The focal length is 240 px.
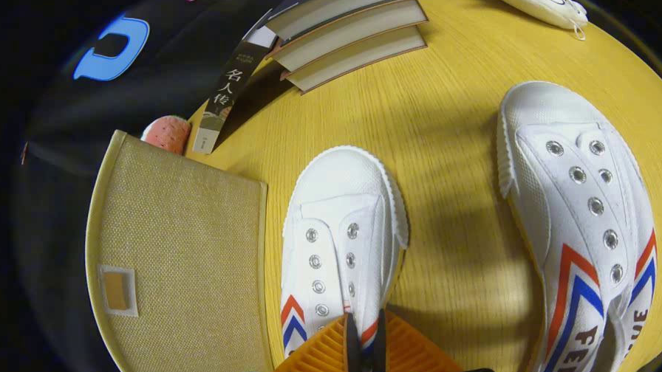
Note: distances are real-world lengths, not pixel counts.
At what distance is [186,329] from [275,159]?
222mm

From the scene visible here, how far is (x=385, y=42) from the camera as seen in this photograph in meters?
0.217

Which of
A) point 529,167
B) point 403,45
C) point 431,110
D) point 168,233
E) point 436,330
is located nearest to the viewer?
point 529,167

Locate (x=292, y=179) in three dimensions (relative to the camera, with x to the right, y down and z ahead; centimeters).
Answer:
(-3.9, -0.8, 24.9)

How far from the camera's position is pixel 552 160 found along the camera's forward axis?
3.18 inches

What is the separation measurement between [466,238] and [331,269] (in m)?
0.091

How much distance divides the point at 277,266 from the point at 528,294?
0.718 feet

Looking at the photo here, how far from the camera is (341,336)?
10.0 cm

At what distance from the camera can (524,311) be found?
0.094 metres

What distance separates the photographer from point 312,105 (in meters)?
0.278

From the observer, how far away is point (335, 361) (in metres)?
0.078

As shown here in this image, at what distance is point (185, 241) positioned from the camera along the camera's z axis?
16.8 cm

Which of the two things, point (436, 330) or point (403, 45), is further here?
point (403, 45)

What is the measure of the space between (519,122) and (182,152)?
26.30 inches

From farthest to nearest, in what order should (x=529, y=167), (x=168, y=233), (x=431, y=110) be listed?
(x=431, y=110) > (x=168, y=233) > (x=529, y=167)

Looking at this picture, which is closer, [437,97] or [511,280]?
[511,280]

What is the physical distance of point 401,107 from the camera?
0.664 feet

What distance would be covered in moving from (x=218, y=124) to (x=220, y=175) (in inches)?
6.92

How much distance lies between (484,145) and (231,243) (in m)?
0.231

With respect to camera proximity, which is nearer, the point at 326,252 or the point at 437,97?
the point at 326,252

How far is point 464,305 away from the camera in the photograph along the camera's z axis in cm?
12.0

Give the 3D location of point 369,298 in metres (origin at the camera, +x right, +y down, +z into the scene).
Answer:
(0.019, 0.068, 0.114)

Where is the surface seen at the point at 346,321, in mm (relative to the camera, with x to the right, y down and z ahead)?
(6, 84, 112)
